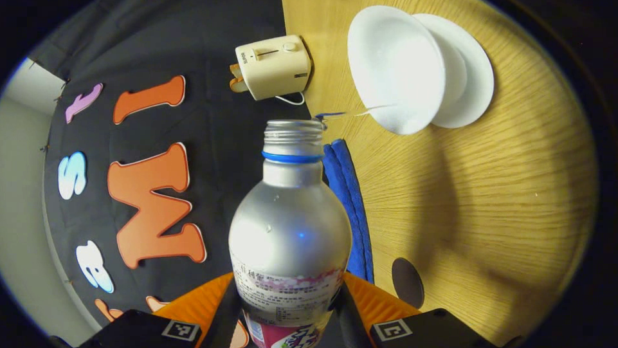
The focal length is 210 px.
- Give me the depth of the coaster @ column 408, row 282. Use a full sentence.
- Judging by eye, the coaster @ column 408, row 282 is 8.5 in from the camera.
- Compute the depth of point column 386, row 159 in camera coordinates. Use a full sentence.
- From the viewpoint of this photo, point column 386, row 159 is 9.5 in away.
- What's the distance to point column 139, row 191 from the camera position? Use a full sentence.
- The z-distance from the camera to point column 139, row 191 is 17.4 in.
- Is point column 298, row 112 less than 20 in from the camera?
- nope
- How far does the camera sit from point column 431, row 288? Use a full sentence.
- The distance between the lens and point column 431, row 288 is 6.5 in.
- Please tell me the depth of point column 301, row 175 as seen from the camera. Tell me briefly.
- Point column 301, row 175 is at a depth of 3.4 in.
